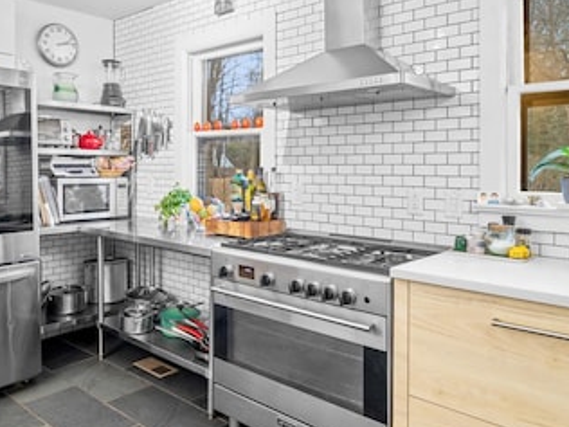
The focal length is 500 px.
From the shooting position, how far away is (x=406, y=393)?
1964mm

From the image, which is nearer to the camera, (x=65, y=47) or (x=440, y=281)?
(x=440, y=281)

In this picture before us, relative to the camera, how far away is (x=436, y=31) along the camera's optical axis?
98.5 inches

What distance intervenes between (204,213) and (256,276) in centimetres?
107

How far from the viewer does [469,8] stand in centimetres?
240

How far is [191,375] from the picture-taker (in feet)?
10.8

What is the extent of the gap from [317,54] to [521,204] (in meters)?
1.26

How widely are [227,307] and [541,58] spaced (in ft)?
6.13

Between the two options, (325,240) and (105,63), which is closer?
(325,240)

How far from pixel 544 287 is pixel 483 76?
109 cm

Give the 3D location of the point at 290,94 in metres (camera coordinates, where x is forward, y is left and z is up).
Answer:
(2.44, -0.02, 0.59)

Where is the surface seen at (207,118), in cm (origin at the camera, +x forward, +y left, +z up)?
(371, 59, 73)

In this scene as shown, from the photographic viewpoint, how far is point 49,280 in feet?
12.9

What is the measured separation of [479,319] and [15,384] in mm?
2701

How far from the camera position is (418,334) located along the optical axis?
192 cm

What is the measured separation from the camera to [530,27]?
2365 mm

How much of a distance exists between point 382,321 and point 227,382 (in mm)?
958

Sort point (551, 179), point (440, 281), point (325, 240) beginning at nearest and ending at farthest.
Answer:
point (440, 281), point (551, 179), point (325, 240)

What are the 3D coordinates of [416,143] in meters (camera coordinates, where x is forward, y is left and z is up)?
(2.61, -0.66, 0.37)

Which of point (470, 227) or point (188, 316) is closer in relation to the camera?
point (470, 227)

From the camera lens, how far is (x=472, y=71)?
2406 mm

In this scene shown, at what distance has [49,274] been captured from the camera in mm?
3932

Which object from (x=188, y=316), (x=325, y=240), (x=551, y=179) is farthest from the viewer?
(x=188, y=316)
